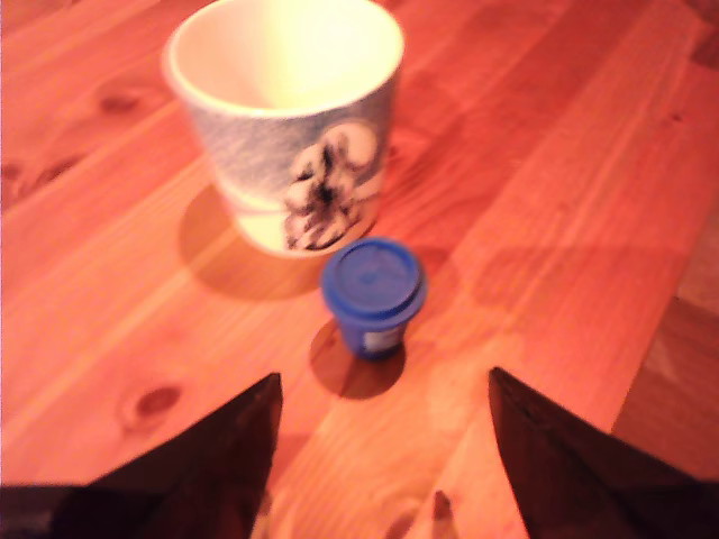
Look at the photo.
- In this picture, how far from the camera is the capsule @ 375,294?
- The capsule @ 375,294 sits about 167 mm away.
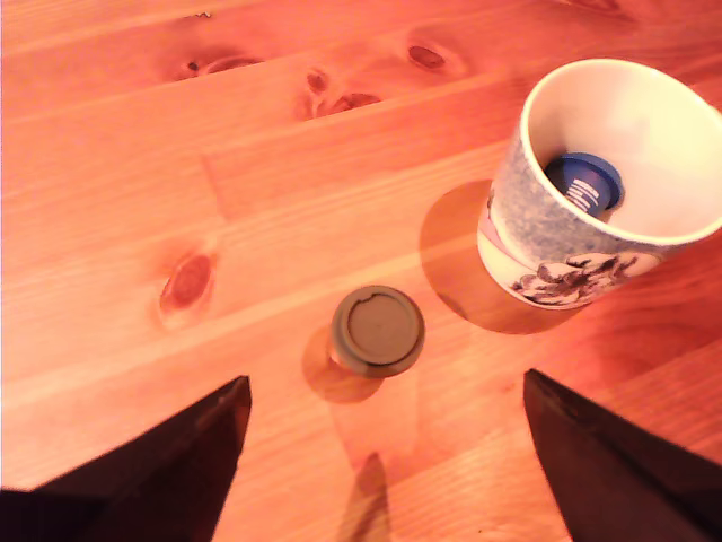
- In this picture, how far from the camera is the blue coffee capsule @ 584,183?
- The blue coffee capsule @ 584,183 sits about 232 mm away.
